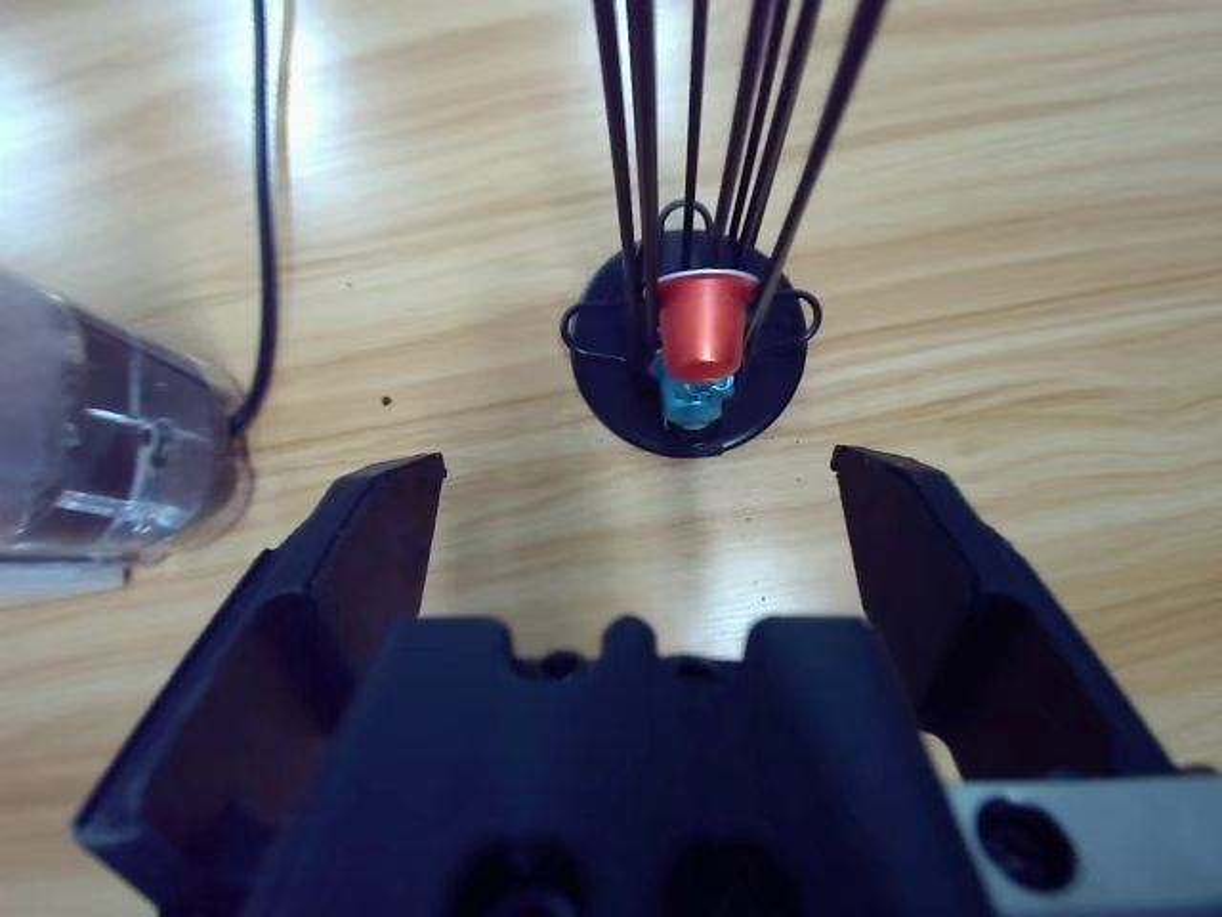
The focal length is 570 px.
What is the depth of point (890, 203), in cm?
27.9
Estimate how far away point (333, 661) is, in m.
0.078
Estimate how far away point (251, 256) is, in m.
0.289
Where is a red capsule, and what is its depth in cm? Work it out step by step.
Location: (701, 304)
Endpoints: (708, 270), (708, 383)
Size in the image = 383 - 270 = 113 px
Actual size ~ 3.3 cm
Depth = focal length * actual size / size in the image = 570 * 3.3 / 113 = 16.6 cm
